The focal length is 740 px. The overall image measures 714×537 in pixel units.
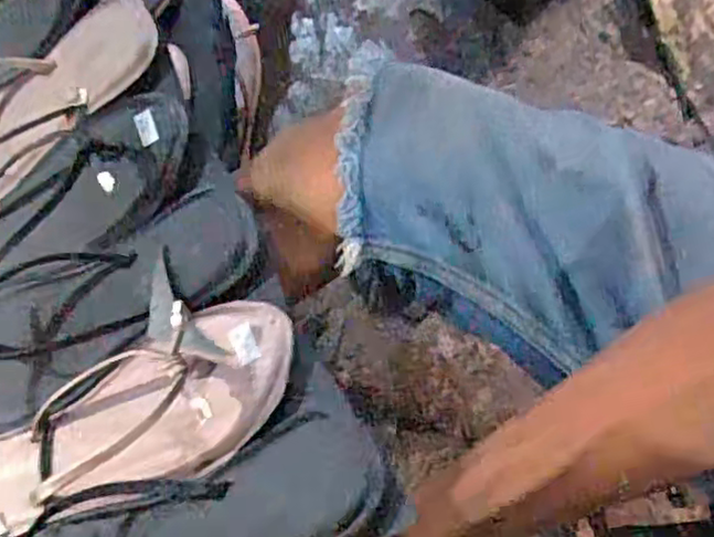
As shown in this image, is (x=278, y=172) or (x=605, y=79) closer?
(x=278, y=172)

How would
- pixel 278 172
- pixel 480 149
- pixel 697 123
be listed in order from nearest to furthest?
1. pixel 480 149
2. pixel 278 172
3. pixel 697 123

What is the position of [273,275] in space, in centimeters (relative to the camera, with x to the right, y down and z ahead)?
(-5.3, 0.5, 45.6)

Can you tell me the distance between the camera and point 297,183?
0.460 m

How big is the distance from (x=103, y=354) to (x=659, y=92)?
1.772ft

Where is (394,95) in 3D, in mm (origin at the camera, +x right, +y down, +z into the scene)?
(21, -99, 436)

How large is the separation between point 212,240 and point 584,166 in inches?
8.73

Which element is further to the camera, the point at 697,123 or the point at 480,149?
the point at 697,123

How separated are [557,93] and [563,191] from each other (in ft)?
1.029

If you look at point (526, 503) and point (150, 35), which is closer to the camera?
point (526, 503)

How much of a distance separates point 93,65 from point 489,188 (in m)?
0.286

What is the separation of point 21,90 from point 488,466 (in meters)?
0.415

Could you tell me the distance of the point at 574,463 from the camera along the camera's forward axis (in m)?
0.352

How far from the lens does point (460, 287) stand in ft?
1.424

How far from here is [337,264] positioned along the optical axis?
17.75 inches

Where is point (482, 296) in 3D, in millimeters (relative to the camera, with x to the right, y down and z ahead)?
(72, 17, 433)

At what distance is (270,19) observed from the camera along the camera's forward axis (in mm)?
705

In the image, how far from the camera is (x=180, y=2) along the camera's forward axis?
58.8cm

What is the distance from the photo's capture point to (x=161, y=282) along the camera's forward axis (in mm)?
446

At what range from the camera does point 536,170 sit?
422 millimetres

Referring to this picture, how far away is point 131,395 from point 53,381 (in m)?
0.061

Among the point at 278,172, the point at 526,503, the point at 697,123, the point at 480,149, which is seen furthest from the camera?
the point at 697,123

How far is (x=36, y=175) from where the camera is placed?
0.495m
